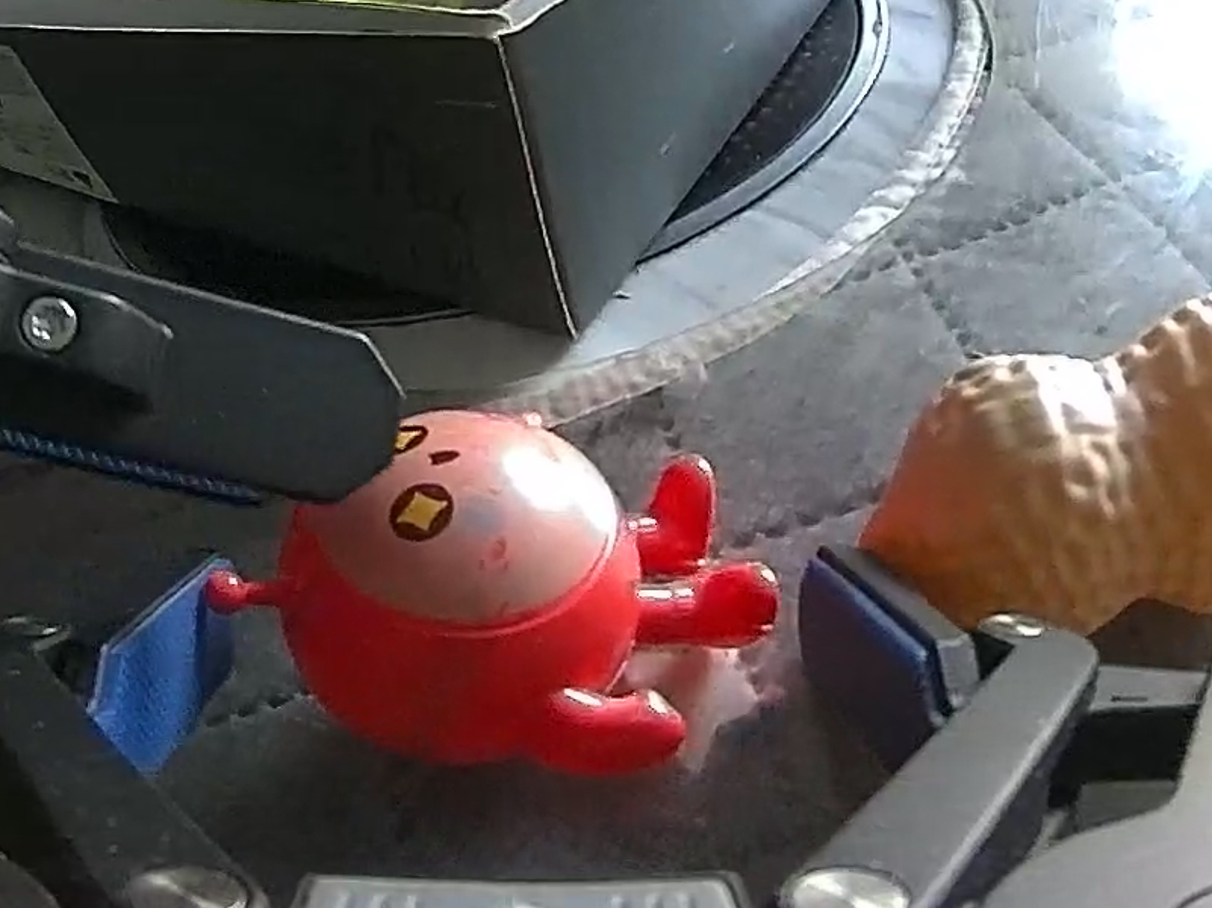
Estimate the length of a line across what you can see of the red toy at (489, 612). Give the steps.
Physical span ≈ 4.3 cm
Edges: (453, 761), (536, 420)
Apparent span = √((536 - 453)² + (761 - 420)²) = 351 px
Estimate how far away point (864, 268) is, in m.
0.220
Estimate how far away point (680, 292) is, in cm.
23.2
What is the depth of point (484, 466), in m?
0.132
